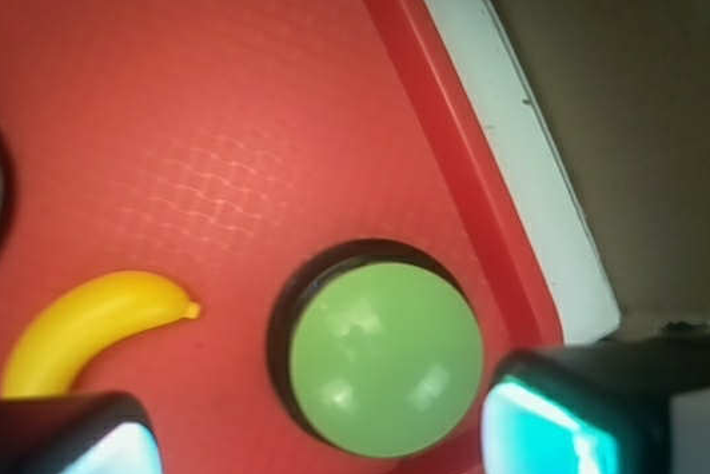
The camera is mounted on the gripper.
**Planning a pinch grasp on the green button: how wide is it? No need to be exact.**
69 mm

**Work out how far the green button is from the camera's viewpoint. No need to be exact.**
152 mm

